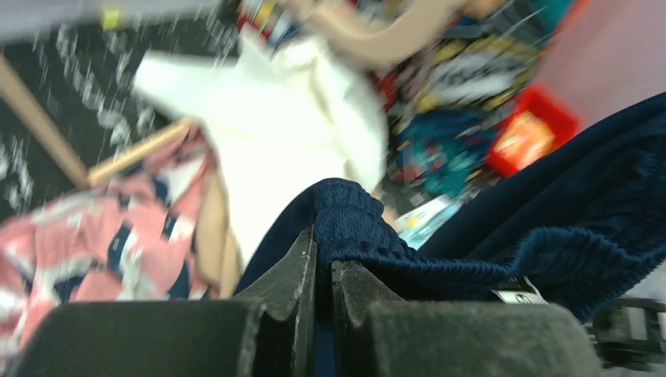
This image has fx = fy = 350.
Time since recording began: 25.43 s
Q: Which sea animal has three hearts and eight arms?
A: The octopus has three hearts and eight arms.
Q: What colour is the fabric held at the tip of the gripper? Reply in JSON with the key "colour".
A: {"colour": "navy blue"}
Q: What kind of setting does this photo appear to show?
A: A cluttered indoor space with clothes
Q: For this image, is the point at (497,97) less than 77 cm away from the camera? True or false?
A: true
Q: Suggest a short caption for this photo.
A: Gripper holding up a piece of fabric
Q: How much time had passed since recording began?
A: 25.43 s
